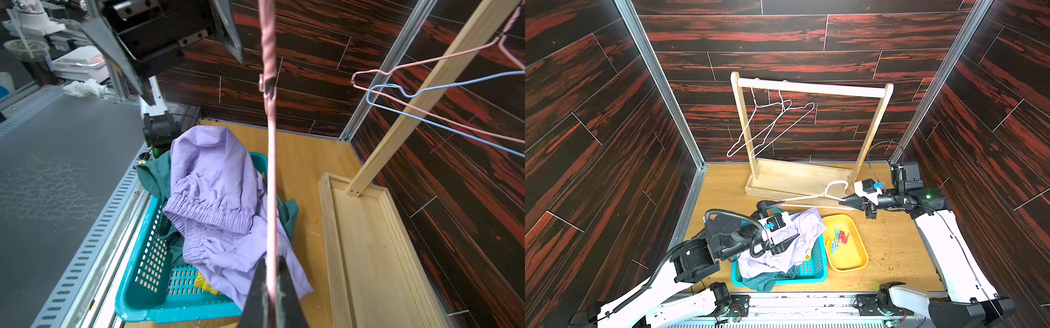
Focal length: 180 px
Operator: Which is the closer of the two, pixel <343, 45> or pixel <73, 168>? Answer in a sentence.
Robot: It's pixel <73, 168>.
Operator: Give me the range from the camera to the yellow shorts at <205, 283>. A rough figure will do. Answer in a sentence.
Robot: The camera is 34 cm from the yellow shorts at <205, 283>.
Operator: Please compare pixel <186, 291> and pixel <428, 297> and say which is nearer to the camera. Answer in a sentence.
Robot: It's pixel <186, 291>.
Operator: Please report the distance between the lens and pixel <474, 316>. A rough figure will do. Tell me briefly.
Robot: About 42 cm.
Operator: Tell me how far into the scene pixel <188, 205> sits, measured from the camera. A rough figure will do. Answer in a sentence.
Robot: The camera is 35 cm from pixel <188, 205>.
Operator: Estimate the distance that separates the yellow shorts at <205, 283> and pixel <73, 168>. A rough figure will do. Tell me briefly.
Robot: Roughly 48 cm in a straight line.
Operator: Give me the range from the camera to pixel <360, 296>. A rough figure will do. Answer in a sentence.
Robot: It's 43 cm away.
